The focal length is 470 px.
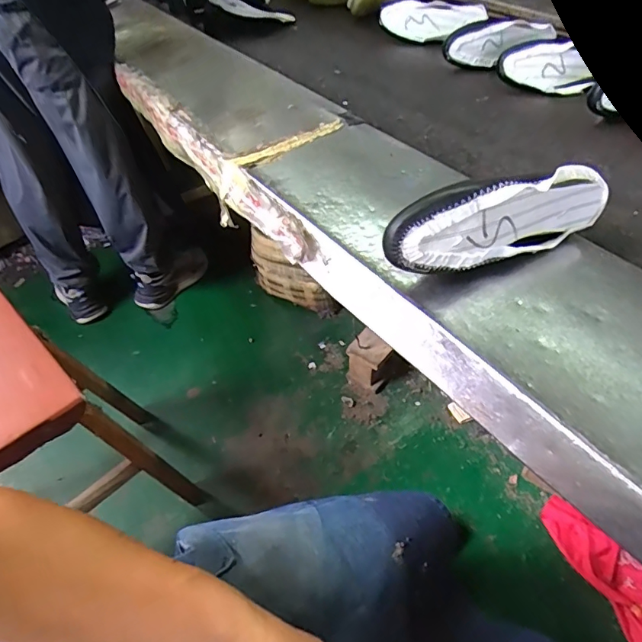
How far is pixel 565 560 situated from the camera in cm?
93.5

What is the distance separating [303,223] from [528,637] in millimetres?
506

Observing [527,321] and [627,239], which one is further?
[627,239]

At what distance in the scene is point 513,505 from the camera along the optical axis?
1.009m

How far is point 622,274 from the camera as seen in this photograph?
48.1 cm

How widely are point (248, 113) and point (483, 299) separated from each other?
54.1cm

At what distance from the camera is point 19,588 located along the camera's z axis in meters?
0.295

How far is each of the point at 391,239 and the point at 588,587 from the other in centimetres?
87.3

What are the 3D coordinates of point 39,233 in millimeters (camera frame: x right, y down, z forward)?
(-762, -236, 1272)

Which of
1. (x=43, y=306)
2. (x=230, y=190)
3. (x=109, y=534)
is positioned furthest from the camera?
(x=43, y=306)

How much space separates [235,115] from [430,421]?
0.810 m

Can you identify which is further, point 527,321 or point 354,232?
point 354,232

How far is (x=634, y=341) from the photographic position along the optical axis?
0.417 m

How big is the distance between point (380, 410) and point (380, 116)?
687 mm

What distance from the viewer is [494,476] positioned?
106.0 cm

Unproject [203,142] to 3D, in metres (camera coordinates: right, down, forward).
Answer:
(-0.177, -0.269, 0.710)

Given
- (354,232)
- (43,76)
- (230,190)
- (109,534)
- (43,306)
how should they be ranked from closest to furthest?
1. (109,534)
2. (354,232)
3. (230,190)
4. (43,76)
5. (43,306)

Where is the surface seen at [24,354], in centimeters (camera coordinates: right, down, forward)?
(-41.6, 4.6, 65.8)

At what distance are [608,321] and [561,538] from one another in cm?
72.0

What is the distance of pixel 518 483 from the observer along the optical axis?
104.6 cm

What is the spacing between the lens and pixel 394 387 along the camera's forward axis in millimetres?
1231

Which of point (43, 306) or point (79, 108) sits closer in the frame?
point (79, 108)

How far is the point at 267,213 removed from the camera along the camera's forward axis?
61.4 centimetres
